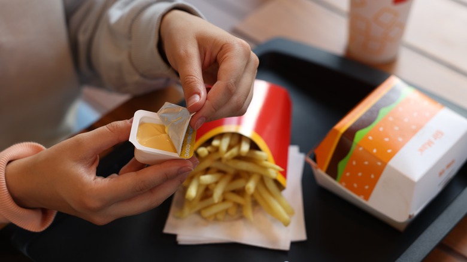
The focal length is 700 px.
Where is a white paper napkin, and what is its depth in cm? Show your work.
Location: (244, 227)
Opposite edges: (165, 232), (302, 204)
Size in pixels = √((302 - 165)² + (232 - 204)²) = 140 px
True size ≈ 13.3 cm
Distance = focal length · true size / size in pixels = 700 · 13.3 / 140 = 66.5 cm
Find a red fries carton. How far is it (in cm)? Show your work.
Location: (260, 125)
Opposite edges: (197, 131), (289, 124)
Size in pixels = √((289 - 197)² + (131 - 124)²) = 92 px
True size ≈ 9.0 cm
Distance = focal length · true size / size in pixels = 700 · 9.0 / 92 = 68.5 cm
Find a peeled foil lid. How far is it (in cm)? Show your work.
Location: (175, 122)
Opposite edges: (170, 103), (179, 153)
Size in pixels = √((179 - 170)² + (153 - 103)²) = 51 px
True size ≈ 4.1 cm
Distance = focal length · true size / size in pixels = 700 · 4.1 / 51 = 56.3 cm
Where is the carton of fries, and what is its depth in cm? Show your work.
Location: (243, 161)
Opposite edges: (211, 219), (282, 87)
Size in pixels = √((282 - 211)² + (219 - 87)²) = 150 px
True size ≈ 14.1 cm
Distance = focal length · true size / size in pixels = 700 · 14.1 / 150 = 65.8 cm
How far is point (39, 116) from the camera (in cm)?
81.1
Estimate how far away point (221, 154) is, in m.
0.637
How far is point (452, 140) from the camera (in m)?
0.652
